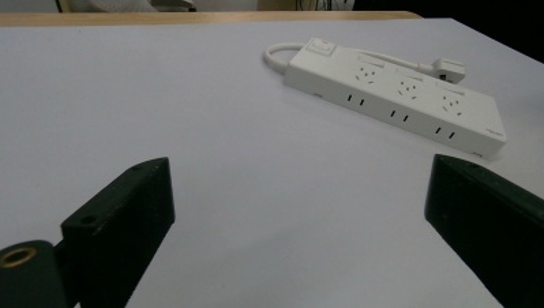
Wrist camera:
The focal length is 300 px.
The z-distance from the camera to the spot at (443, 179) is 9 centimeters.
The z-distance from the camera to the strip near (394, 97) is 28 centimeters.
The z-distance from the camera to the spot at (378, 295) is 16 centimeters.
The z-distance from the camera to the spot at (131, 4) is 163 centimeters.
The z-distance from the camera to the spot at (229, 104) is 27 centimeters.
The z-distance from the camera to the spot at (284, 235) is 18 centimeters.
